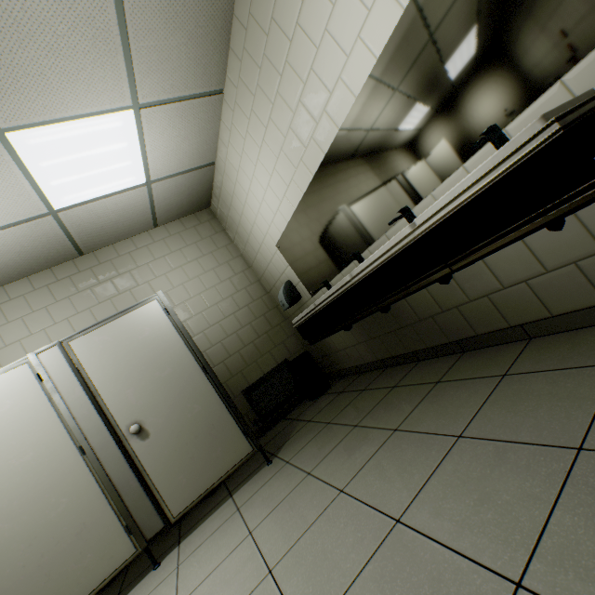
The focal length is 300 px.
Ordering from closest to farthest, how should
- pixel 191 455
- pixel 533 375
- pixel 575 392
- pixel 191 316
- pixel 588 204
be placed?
pixel 588 204, pixel 575 392, pixel 533 375, pixel 191 455, pixel 191 316

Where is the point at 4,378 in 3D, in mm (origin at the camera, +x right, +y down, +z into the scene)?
(-2290, 635, 2322)

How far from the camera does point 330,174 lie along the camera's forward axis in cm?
248

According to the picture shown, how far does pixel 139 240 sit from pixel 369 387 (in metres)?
3.67

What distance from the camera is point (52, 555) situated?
207 cm

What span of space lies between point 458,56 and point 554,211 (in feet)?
3.24

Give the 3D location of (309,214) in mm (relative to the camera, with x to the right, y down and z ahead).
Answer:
(115, -826, 2955)

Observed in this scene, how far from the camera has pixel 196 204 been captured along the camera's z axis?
450cm

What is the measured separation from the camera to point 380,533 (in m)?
1.22

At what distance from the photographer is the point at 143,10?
2.06m

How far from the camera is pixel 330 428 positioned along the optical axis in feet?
8.63

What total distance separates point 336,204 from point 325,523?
2.25 meters

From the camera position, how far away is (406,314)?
8.51 ft

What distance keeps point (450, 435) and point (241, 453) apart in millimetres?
1924

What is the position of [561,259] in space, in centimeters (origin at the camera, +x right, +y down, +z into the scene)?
(137, -20, 155)

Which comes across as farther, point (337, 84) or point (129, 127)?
point (129, 127)

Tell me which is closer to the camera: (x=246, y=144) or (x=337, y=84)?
(x=337, y=84)

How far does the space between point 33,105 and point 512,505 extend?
354 cm

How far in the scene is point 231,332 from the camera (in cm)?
425

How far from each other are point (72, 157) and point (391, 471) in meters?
3.49

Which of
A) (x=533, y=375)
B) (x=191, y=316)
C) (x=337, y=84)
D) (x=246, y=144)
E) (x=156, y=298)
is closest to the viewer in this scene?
(x=533, y=375)

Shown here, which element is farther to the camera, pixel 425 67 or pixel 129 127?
pixel 129 127

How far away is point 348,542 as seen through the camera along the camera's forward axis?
1.28m
